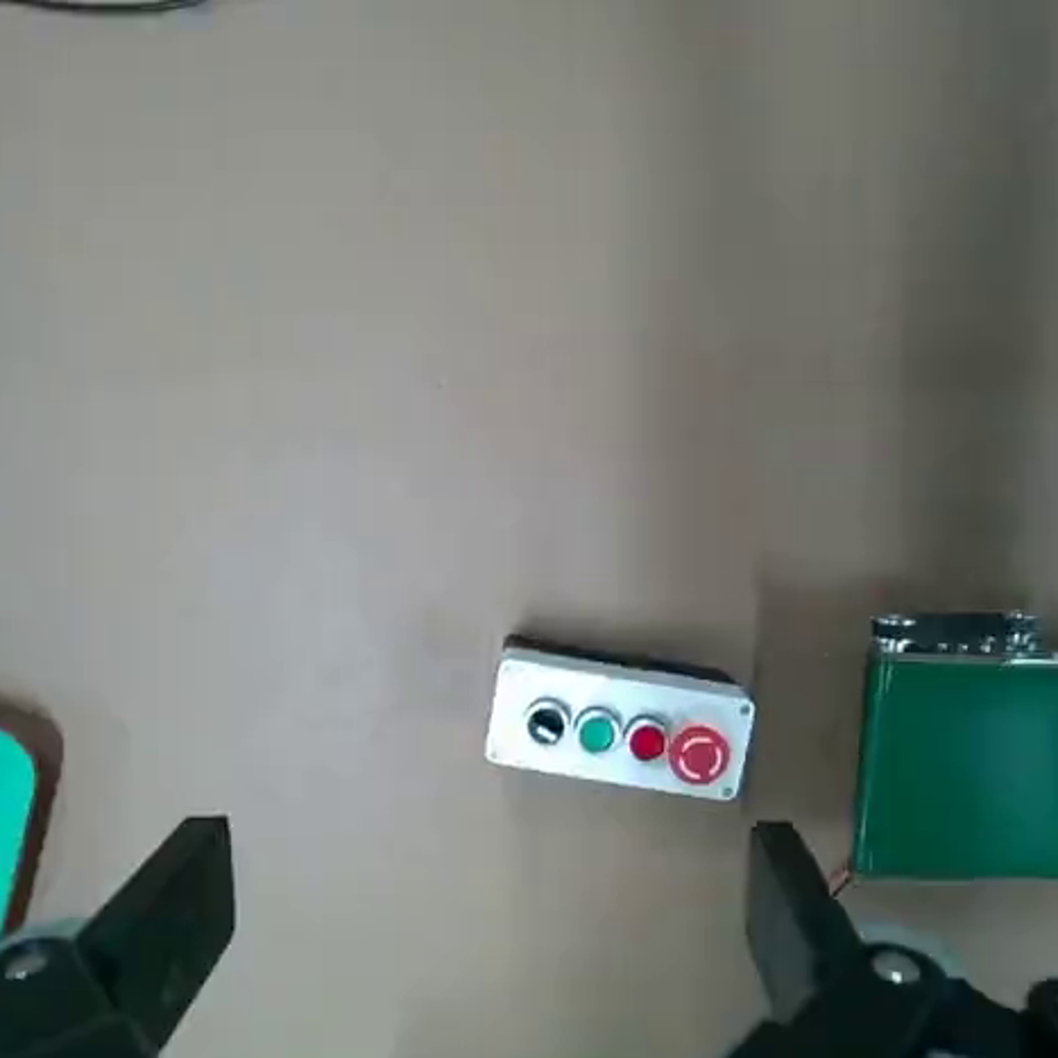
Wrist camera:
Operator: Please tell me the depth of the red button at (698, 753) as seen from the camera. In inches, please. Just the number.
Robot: 22
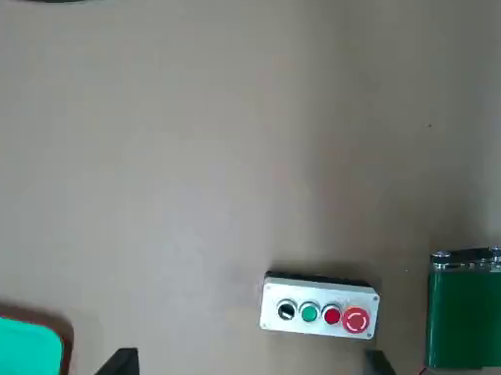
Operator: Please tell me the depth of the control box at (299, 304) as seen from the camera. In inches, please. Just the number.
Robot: 22
